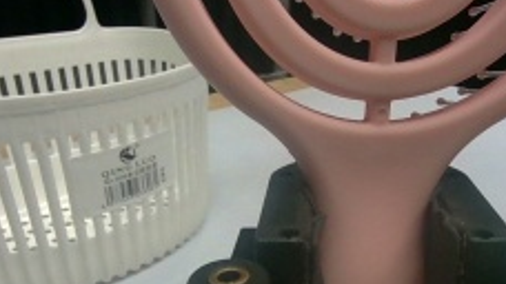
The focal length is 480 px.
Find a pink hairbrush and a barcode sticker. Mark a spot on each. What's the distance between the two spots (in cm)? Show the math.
Pink hairbrush: pixel (373, 160), depth ≈ 8.5 cm
Barcode sticker: pixel (114, 176), depth ≈ 21.1 cm
Offset in the image plane ≈ 9.9 cm
Depth offset = 21.1 - 8.5 = 12.6 cm
Total distance = sqrt(offset in the image plane^2 + depth offset^2) = sqrt(9.9^2 + 12.6^2) = 16.0 cm
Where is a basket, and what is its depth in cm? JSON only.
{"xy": [34, 138], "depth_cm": 18.4}
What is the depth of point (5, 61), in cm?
25.7
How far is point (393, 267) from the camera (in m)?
0.090
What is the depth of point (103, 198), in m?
0.212
